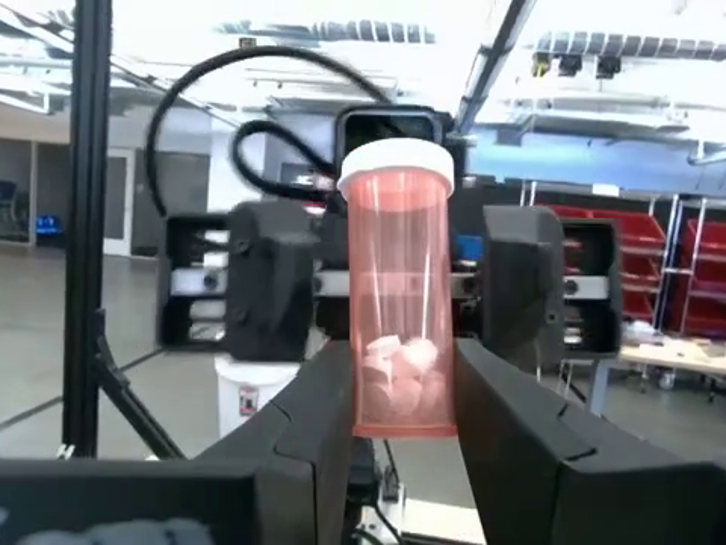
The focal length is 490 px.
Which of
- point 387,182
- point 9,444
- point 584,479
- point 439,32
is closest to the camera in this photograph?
point 584,479

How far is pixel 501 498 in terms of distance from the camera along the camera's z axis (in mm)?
76

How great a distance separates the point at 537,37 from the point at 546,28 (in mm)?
107

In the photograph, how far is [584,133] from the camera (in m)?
4.536

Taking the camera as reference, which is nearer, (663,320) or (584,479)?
(584,479)

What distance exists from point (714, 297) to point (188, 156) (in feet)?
16.415

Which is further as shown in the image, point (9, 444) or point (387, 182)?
point (9, 444)

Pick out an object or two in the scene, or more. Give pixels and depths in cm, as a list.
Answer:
- pink bottle (398, 288): 10.1 cm

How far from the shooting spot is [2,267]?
5093mm

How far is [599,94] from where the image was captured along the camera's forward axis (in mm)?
4272

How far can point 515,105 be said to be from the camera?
178.25 inches

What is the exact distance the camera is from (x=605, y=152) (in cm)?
450.4

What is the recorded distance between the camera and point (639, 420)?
3.391 m

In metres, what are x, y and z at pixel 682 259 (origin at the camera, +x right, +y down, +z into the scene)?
(2.675, -0.108, 4.127)

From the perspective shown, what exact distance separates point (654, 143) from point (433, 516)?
476.0cm

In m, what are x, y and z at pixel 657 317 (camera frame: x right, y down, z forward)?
(2.467, 0.374, 4.135)

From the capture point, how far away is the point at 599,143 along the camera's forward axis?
14.826 ft

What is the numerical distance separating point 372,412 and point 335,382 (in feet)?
0.062
